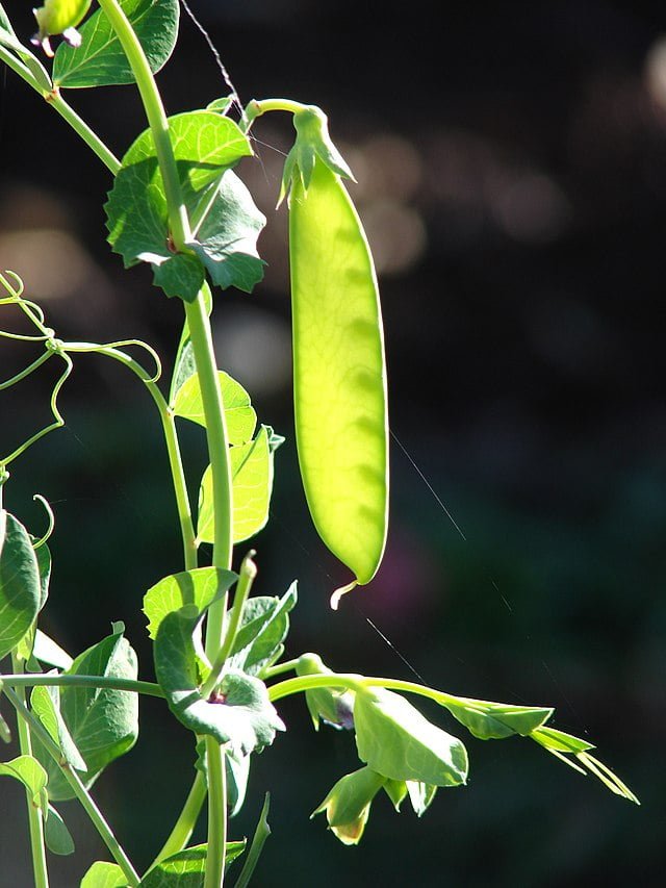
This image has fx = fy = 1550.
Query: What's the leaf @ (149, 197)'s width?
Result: 0.9 inches
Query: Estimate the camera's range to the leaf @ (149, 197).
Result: 9.6 inches
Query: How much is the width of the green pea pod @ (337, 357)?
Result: 0.6 inches
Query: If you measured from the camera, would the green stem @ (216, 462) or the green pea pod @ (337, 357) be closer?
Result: the green stem
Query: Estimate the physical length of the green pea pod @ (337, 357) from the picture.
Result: 3.3 inches
